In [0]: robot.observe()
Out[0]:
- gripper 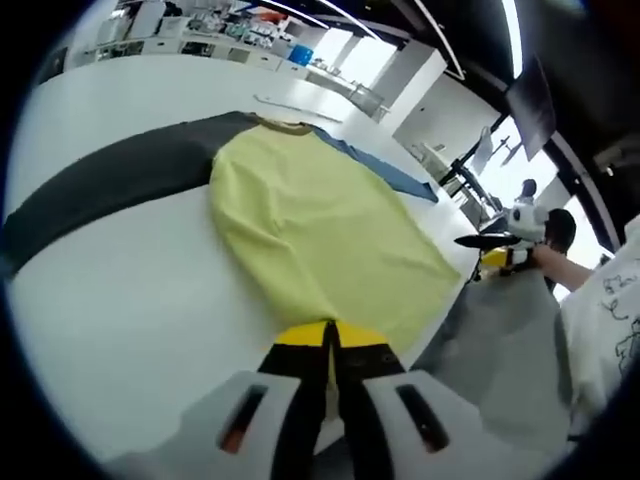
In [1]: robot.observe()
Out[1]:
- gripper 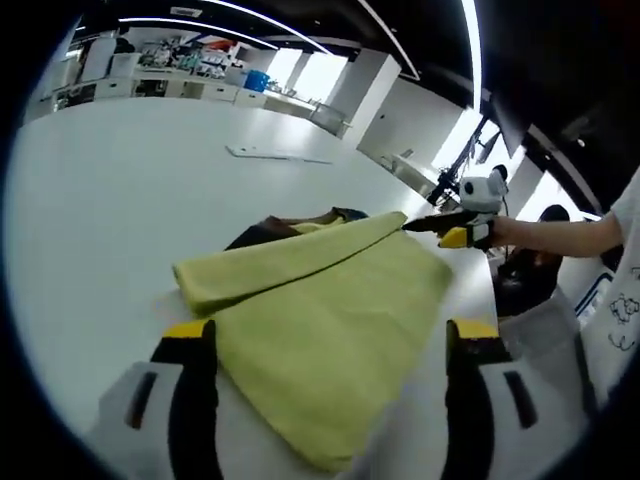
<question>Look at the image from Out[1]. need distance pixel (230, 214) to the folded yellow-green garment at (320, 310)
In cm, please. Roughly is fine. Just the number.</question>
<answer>14</answer>
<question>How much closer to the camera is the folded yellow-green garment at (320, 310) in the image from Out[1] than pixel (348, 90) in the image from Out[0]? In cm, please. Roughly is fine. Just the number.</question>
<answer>267</answer>
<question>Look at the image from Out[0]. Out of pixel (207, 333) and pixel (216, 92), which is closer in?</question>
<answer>pixel (207, 333)</answer>
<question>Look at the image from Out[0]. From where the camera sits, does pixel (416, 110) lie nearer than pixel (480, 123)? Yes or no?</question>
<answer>no</answer>
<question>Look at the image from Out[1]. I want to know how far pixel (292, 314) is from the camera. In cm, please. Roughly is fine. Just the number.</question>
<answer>15</answer>
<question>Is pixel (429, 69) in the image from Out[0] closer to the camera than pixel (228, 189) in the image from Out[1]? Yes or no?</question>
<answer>no</answer>
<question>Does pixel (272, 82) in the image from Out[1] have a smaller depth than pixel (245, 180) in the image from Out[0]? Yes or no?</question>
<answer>no</answer>
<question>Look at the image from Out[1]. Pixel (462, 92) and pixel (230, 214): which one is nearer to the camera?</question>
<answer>pixel (230, 214)</answer>
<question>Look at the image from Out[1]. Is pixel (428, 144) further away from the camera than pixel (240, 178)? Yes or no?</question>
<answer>yes</answer>
